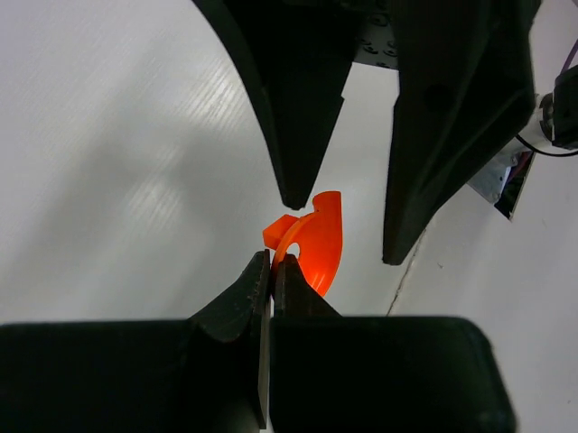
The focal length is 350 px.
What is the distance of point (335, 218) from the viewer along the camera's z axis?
155 mm

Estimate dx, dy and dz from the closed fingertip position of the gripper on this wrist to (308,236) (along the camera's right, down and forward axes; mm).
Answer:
(14, -10, 3)

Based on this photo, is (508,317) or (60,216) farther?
(508,317)

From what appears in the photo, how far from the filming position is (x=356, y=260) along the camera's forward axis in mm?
416

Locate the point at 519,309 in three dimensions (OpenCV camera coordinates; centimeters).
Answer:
(33.1, 13.6, 51.0)

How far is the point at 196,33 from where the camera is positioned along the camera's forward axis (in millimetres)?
356

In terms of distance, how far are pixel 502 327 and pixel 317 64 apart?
50.0 centimetres

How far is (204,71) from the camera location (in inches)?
14.07

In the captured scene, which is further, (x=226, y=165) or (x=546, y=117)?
(x=546, y=117)

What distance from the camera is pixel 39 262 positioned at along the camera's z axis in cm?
29.8

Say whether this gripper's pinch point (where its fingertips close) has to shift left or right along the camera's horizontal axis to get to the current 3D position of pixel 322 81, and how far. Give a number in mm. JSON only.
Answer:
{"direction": "right", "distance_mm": 20}

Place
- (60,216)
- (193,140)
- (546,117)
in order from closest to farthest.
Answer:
(60,216)
(193,140)
(546,117)

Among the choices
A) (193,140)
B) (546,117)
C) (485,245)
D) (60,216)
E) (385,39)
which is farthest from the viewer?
(485,245)

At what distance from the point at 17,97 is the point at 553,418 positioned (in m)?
0.781

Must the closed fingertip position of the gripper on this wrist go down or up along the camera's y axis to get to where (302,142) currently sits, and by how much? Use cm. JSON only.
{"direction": "up", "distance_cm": 5.3}

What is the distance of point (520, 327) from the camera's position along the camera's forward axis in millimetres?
510

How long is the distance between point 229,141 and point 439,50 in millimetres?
302

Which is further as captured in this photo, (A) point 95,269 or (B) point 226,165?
(B) point 226,165

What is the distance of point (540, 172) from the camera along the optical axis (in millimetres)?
541

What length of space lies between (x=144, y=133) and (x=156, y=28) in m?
0.104

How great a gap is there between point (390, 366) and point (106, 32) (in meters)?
0.390

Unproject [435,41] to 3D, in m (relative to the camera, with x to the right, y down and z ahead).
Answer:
(0.033, -0.040, 0.080)

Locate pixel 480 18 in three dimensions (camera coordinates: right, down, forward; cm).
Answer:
(3.8, -4.0, 7.1)

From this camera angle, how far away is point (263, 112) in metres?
0.145

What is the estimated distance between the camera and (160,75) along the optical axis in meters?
0.341

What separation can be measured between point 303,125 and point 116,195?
234mm

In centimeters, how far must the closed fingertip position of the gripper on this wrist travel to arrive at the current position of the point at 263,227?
22.7
